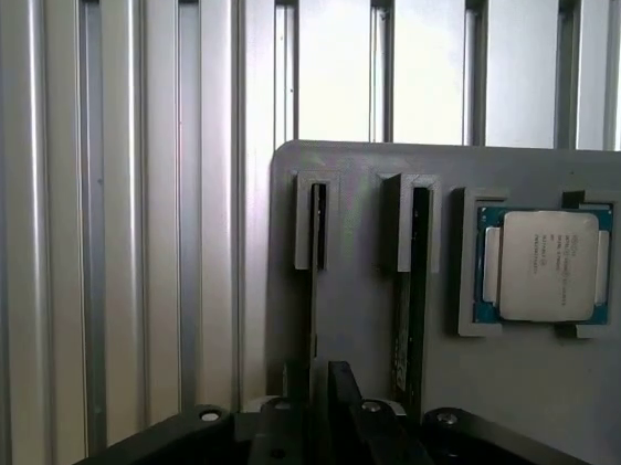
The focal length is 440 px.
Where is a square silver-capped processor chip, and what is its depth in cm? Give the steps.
Position in the image: (549, 245)
Edges: (546, 322), (551, 212)
Apparent size = sqrt((551 - 546)^2 + (322 - 212)^2) = 110 px
Actual size ≈ 4.2 cm
Distance = focal length * actual size / apparent size = 440 * 4.2 / 110 = 16.8 cm
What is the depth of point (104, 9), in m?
0.178
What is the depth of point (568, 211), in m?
0.164
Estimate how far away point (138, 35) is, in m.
0.180
